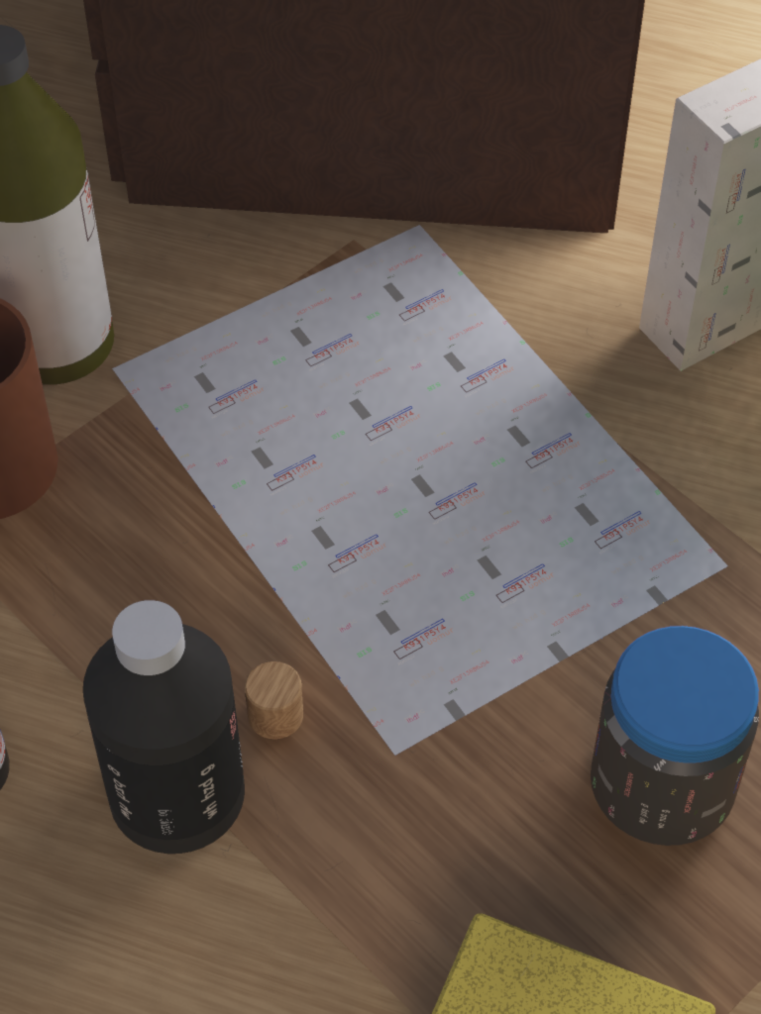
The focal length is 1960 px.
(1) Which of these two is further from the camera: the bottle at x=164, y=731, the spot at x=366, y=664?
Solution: The spot at x=366, y=664.
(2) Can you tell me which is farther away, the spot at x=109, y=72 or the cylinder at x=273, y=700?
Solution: The spot at x=109, y=72 sits farther back.
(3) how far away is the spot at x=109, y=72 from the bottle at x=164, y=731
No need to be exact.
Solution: They're about 18 in apart.
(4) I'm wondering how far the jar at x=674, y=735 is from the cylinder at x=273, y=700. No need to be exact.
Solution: Around 8 in, point to point.
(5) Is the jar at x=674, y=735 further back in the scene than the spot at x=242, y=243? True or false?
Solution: False
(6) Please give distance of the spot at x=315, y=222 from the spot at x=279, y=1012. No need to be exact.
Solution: approx 20 in
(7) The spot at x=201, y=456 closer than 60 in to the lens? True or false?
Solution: True
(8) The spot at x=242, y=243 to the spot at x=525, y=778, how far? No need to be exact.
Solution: Just about 15 in.
